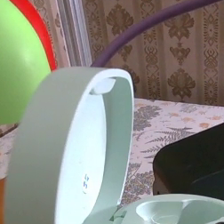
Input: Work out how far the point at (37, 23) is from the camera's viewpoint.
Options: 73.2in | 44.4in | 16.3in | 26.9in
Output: 16.3in
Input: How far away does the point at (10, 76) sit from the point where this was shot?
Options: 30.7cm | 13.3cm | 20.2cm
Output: 30.7cm
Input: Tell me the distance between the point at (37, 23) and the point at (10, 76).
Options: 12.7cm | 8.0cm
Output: 12.7cm
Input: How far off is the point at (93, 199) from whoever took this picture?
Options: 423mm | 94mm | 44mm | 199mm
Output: 94mm
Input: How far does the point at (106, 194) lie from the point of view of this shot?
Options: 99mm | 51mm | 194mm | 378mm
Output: 99mm
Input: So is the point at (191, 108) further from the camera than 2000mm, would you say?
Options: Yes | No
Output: No
